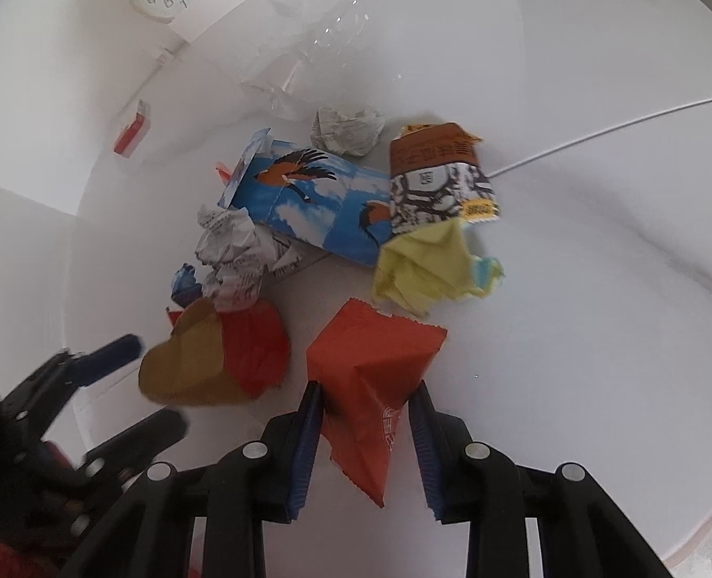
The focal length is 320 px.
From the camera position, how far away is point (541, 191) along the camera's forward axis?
5.43 inches

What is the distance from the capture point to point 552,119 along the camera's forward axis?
0.465ft

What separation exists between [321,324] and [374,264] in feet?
0.151

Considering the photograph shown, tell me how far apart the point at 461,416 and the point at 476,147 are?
5.51 inches

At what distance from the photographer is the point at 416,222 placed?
143mm

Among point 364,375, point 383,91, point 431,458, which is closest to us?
point 431,458

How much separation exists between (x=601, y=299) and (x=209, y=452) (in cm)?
25.3

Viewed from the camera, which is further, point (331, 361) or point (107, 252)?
point (107, 252)

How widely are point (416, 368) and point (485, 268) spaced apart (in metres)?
0.058

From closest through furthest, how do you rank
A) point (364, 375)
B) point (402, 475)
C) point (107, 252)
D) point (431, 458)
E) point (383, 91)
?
point (431, 458) → point (364, 375) → point (402, 475) → point (383, 91) → point (107, 252)

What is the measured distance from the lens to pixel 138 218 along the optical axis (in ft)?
1.069

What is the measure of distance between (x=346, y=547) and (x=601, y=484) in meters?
0.135

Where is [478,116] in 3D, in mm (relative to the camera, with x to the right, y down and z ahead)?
(71, -103, 162)

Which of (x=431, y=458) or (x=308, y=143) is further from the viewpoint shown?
(x=308, y=143)

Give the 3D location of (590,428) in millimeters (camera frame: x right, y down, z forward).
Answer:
(102, 59, 104)

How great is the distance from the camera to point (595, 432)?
0.335 feet

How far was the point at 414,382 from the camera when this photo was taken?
0.332ft

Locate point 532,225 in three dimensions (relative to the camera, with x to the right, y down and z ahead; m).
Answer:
(0.084, -0.032, 0.137)

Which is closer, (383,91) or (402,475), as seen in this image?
(402,475)

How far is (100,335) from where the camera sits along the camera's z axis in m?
0.319

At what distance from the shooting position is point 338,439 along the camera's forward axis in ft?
0.370

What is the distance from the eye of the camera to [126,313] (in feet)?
0.942

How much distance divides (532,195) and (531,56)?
0.120 meters
